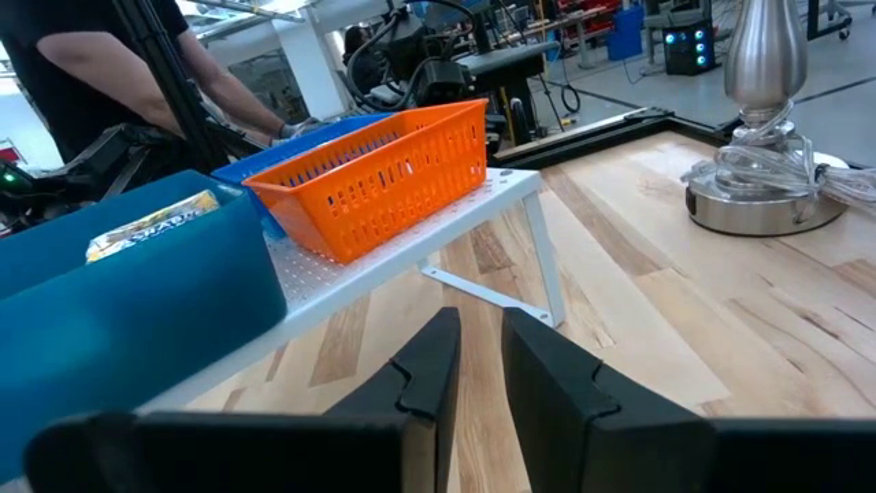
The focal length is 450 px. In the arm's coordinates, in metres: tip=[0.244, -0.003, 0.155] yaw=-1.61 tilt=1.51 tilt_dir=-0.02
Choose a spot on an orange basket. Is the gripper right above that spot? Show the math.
Orange basket: at (351, 192)
Where the gripper would land: below the picture
Gap right in the picture ≈ -0.062 m
Gap up in the picture ≈ 0.156 m
Picture right, in the arm's axes = (cos(yaw), sin(yaw)) = (cos(-1.61), sin(-1.61)) = (-0.039, -0.999)
Picture up, in the arm's axes = (-sin(yaw), cos(yaw)) = (0.999, -0.039)
Move = gap right * picture right + gap up * picture up = -0.062 * (-0.039, -0.999) + 0.156 * (0.999, -0.039) = (0.158, 0.056) m
New position = tip + move = (0.244, -0.003) + (0.158, 0.056) = (0.402, 0.053) m
Length of the move = sqrt(0.158^2 + 0.056^2) = 0.168 m
Lined up (within 0.02 m)? 0.168 >= 0.02, so no
